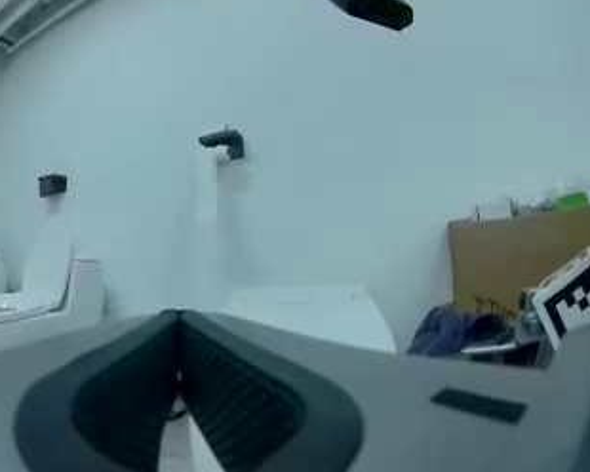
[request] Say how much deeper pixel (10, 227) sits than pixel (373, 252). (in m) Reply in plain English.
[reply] About 0.24 meters further away.
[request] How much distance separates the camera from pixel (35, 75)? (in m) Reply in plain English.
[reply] Somewhere near 1.33 meters.
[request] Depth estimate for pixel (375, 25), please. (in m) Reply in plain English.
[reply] Its depth is about 1.09 meters.
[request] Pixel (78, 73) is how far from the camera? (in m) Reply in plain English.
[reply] 1.27 meters.
